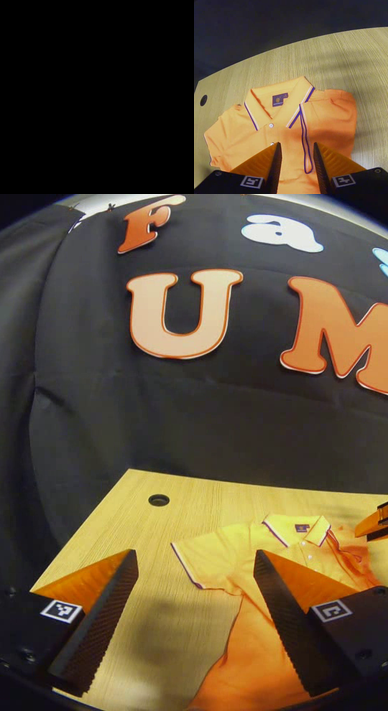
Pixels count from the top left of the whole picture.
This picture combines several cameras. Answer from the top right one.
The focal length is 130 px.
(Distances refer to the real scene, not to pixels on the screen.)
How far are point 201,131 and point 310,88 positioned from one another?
387 millimetres

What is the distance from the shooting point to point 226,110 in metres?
0.314

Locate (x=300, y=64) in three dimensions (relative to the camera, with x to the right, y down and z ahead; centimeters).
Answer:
(2.4, -8.8, 29.5)

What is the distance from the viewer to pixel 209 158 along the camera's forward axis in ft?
0.901

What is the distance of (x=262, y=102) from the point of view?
28.1 cm

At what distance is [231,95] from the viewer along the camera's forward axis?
0.341 m

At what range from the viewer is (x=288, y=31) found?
0.291 metres

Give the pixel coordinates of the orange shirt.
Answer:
(285, 132)

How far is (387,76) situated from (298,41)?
260 mm

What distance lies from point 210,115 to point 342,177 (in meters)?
0.406

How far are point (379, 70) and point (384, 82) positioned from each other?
33 millimetres

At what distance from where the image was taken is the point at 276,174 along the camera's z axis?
9.2cm

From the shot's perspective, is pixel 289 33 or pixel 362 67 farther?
pixel 289 33

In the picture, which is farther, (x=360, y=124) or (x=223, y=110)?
(x=223, y=110)

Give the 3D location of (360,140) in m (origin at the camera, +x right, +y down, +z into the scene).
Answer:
(0.118, 0.086, 0.180)

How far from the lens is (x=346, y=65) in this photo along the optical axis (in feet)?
0.823

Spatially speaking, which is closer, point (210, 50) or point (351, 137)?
point (351, 137)

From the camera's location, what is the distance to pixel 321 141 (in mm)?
197
